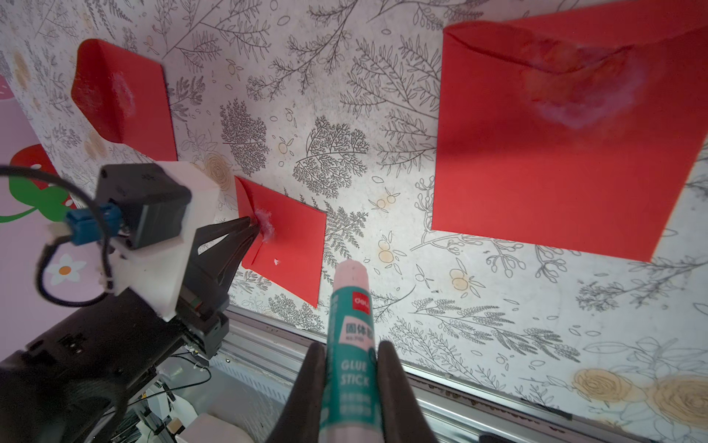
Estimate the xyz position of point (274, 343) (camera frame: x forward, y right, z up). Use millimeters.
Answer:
(337, -102, -160)

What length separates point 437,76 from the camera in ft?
0.466

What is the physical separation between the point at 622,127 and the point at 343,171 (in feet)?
0.500

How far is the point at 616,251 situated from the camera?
13.1 centimetres

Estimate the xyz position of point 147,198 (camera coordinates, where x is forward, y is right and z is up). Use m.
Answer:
(0.126, -0.103, 0.009)

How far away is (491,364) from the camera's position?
194 mm

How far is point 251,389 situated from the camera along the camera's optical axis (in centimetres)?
41.9

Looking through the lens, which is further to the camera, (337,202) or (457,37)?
(337,202)

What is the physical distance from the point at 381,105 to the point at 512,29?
0.074 meters

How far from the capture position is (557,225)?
0.455 ft

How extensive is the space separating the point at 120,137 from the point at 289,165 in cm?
26.8

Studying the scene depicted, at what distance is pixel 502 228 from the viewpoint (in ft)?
0.502

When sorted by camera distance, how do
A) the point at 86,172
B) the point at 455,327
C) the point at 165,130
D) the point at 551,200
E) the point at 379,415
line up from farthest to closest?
the point at 86,172
the point at 165,130
the point at 455,327
the point at 551,200
the point at 379,415

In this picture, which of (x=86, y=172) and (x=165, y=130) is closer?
(x=165, y=130)

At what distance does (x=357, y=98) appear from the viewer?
167 mm

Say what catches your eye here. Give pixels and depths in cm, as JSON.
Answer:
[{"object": "glue stick", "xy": [351, 318], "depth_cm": 8.3}]

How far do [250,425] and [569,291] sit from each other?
57.8cm

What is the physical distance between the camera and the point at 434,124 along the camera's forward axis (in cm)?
15.1
